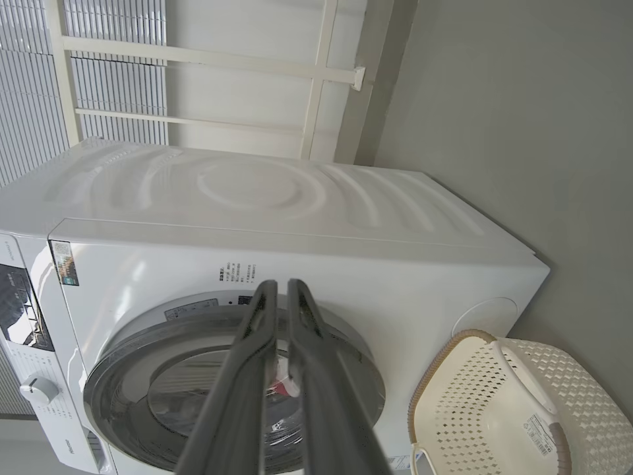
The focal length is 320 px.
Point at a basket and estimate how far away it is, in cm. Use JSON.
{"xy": [576, 396], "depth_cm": 37.6}
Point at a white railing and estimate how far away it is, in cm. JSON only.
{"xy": [221, 59], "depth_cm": 110.6}
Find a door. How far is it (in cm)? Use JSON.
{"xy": [115, 375], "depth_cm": 46.2}
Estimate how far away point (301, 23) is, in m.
1.115
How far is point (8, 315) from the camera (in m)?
0.443
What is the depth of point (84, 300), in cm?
43.7
